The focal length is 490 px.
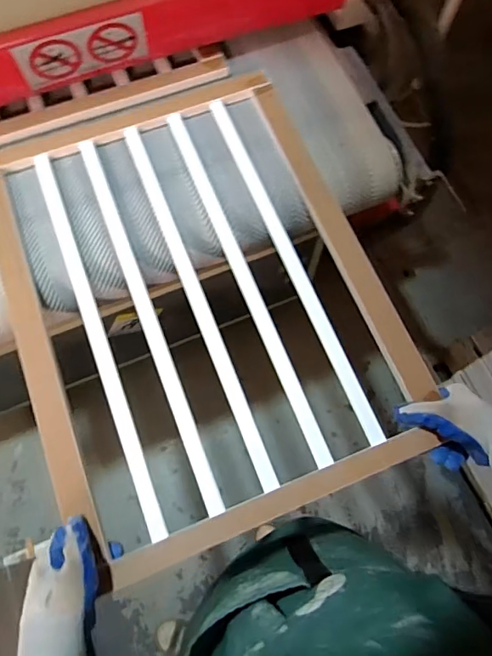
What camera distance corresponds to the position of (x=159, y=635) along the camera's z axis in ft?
4.694

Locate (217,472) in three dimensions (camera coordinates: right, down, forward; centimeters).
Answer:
(-3.4, 17.2, 59.1)

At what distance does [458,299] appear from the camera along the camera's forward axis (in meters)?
1.716

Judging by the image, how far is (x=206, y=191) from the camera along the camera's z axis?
2.334 feet

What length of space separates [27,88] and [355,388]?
648 millimetres

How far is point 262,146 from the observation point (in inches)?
29.00

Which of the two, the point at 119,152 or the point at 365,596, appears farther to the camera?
the point at 119,152

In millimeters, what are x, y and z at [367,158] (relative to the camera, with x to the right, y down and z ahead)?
(189, -264, 745)

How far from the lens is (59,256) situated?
0.682m

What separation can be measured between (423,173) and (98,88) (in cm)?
54.0

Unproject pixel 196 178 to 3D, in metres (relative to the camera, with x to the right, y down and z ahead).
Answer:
(-0.074, -0.225, 0.719)

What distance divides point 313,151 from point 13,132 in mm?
470

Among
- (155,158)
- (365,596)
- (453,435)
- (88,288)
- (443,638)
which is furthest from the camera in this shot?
(155,158)

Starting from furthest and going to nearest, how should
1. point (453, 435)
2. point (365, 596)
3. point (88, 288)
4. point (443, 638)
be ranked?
1. point (88, 288)
2. point (453, 435)
3. point (365, 596)
4. point (443, 638)

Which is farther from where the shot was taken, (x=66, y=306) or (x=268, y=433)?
(x=66, y=306)

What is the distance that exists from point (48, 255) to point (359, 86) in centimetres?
56.8

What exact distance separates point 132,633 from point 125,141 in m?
1.373

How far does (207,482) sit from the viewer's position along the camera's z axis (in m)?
0.589

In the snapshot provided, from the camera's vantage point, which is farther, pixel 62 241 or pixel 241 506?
pixel 62 241

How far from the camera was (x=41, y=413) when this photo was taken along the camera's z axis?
0.602 meters

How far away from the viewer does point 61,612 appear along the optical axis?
484mm

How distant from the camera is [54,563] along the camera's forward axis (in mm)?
520

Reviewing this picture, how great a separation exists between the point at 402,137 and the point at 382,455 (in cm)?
50.3
